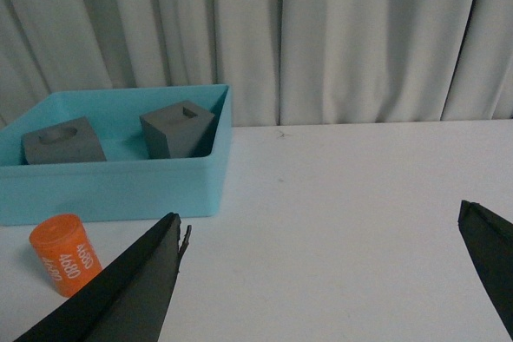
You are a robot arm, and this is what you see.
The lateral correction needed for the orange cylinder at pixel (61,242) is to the left.
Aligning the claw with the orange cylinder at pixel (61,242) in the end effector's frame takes 23.1 centimetres to the left and 19.9 centimetres down.
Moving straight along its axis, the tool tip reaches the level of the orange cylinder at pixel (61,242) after 17.3 centimetres.
